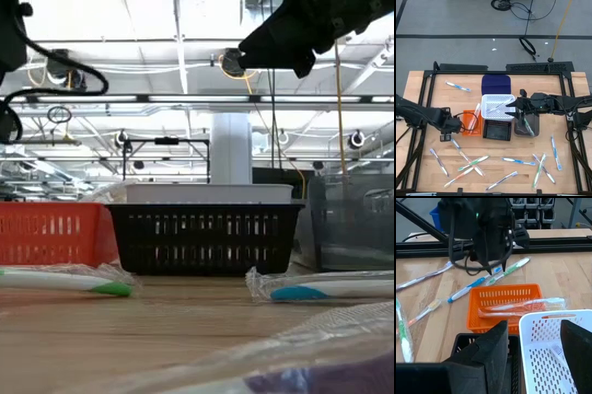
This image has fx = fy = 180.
> What's the left-right separation from the fingertips to the white bin at (546, 345)?
Should be 48 mm right.
> Could you tell me how far to the left or right the orange bin at (503, 298) is from the fingers?
41 mm left.
> In the robot's wrist image, does the tool tip move up or down to aim at the white bin at (546, 345)?
It has to go down to point at the white bin at (546, 345).
> How far ahead of the fingertips, along the gripper's axis, is the orange bin at (503, 298)?
Approximately 285 mm.
> Compute the distance along the gripper's forward axis from the finger tips to the white bin at (546, 345).
Looks like 198 mm.
